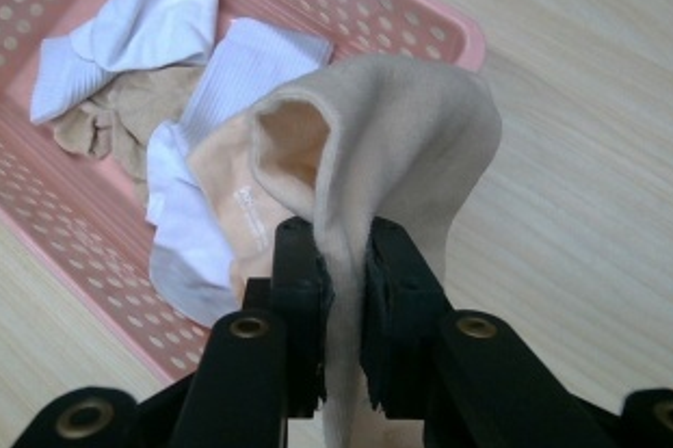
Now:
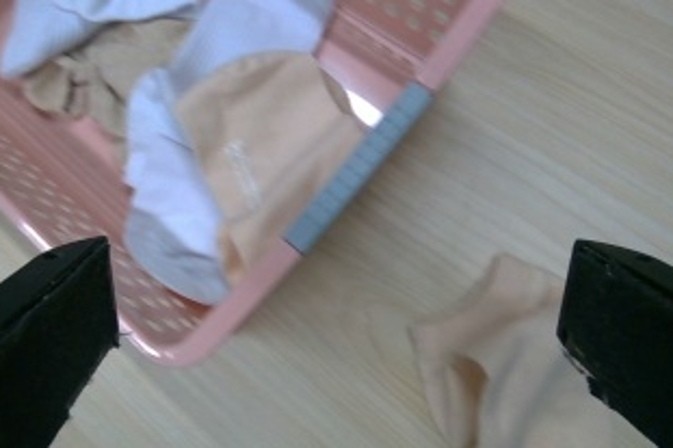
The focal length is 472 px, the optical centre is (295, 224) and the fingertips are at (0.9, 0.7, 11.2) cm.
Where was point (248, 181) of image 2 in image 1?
[257, 223]
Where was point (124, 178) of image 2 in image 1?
[146, 216]
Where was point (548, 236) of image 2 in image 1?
[526, 264]
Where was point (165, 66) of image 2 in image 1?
[179, 115]
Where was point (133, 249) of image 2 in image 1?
[157, 283]
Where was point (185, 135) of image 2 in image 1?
[198, 182]
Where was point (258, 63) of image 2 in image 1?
[263, 116]
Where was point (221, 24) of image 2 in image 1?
[229, 70]
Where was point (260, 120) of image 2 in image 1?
[266, 166]
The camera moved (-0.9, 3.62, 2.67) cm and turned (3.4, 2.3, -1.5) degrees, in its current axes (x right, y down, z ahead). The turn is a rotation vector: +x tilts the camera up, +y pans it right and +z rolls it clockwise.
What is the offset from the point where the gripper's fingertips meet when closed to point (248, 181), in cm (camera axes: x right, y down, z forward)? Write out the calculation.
Same point in image 1: (257, 223)
Lens distortion: small
Without the rotation = (257, 223) rotated by (-3.4, -2.3, 1.5) degrees = (237, 250)
Shift in y = 250 - 181 = 69 px
Pixels from centre = 250 - 224 = 26 px
Depth = (focal length · move down - pixels from centre · move ahead) / shift = (472 · 3.62 - 26 · 2.67) / 69 = (1708.64 - 69.42) / 69 = 1639.22 / 69 = 23.8 cm
Right of the camera = (x - centre x) · depth / focal length = (248 - 295) · 23.8 / 472 = -2.4 cm
Down from the camera = (y - centre y) · depth / focal length = (181 - 224) · 23.8 / 472 = -2.2 cm
Offset = (right, down, depth) - fingertips = (-2.4, -2.2, 23.8) - (0.9, 0.7, 11.2) = (-3.3, -2.9, 12.6) cm
Would the fingertips close on that exact spot? no
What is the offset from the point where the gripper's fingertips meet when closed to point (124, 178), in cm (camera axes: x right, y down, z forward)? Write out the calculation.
Same point in image 1: (146, 216)
Lens distortion: small
Without the rotation = (146, 216) rotated by (-3.4, -2.3, 1.5) degrees = (125, 240)
Shift in y = 240 - 178 = 62 px
Pixels from centre = 240 - 224 = 16 px
Depth = (focal length · move down - pixels from centre · move ahead) / shift = (472 · 3.62 - 16 · 2.67) / 62 = (1708.64 - 42.72) / 62 = 1665.92 / 62 = 26.9 cm
Right of the camera = (x - centre x) · depth / focal length = (124 - 295) · 26.9 / 472 = -9.7 cm
Down from the camera = (y - centre y) · depth / focal length = (178 - 224) · 26.9 / 472 = -2.6 cm
Offset = (right, down, depth) - fingertips = (-9.7, -2.6, 26.9) - (0.9, 0.7, 11.2) = (-10.6, -3.3, 15.7) cm
Would the fingertips close on that exact spot? no
